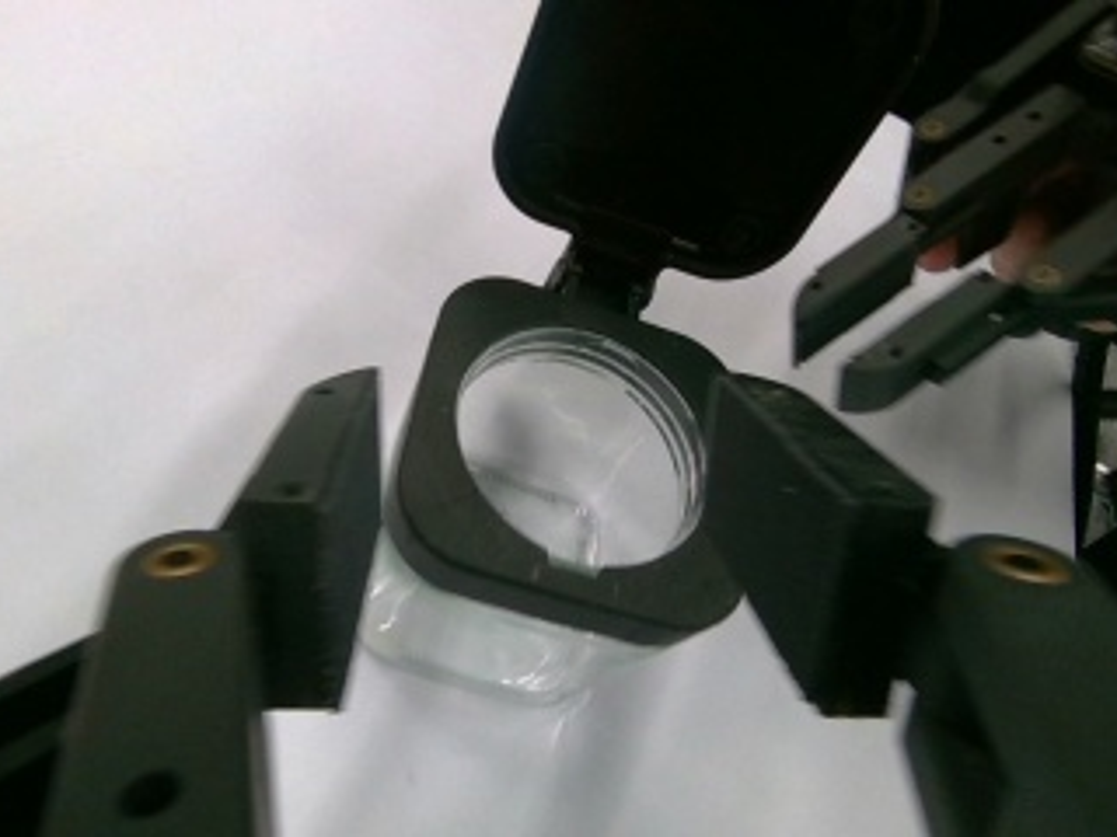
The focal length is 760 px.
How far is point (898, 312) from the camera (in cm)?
34.4
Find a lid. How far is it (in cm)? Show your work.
Position in the image: (696, 113)
Edges: (497, 139), (863, 139)
Span in pixels = 863 - 497 = 366 px
True span ~ 7.5 cm
Distance from the camera = focal length * true span / span in pixels = 760 * 7.5 / 366 = 15.6 cm
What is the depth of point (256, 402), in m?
0.235
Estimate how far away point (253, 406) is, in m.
0.234
